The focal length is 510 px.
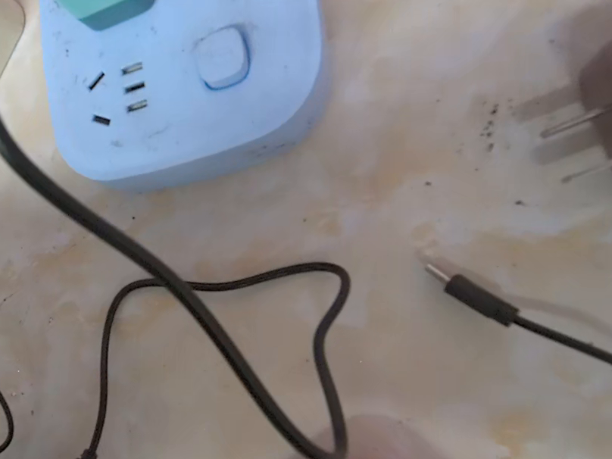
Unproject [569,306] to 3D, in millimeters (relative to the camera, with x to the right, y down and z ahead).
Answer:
(70, 21, 174)

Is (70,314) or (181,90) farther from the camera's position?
(70,314)

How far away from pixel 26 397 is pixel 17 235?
0.221ft

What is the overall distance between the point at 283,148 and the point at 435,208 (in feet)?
0.166

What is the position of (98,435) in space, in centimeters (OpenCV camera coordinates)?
(-8.2, 7.7, 18.8)

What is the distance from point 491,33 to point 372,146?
46 mm

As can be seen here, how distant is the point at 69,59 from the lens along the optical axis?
0.172 meters

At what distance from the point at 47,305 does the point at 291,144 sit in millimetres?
119

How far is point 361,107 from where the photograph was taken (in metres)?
0.188

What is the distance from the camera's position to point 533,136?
0.590 ft

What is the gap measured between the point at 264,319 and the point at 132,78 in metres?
0.091

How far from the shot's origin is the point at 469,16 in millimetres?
186

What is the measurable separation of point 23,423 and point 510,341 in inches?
7.24

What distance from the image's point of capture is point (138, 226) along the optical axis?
19.5cm

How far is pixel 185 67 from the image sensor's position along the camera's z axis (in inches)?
6.50

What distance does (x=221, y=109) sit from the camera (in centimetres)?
16.2

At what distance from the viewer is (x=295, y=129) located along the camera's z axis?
0.557 feet

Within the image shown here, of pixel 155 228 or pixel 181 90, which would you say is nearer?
pixel 181 90

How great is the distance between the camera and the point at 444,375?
0.579 feet

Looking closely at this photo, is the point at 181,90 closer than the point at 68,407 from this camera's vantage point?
Yes

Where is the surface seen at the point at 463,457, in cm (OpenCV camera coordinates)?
(4.4, 6.5, 17.4)
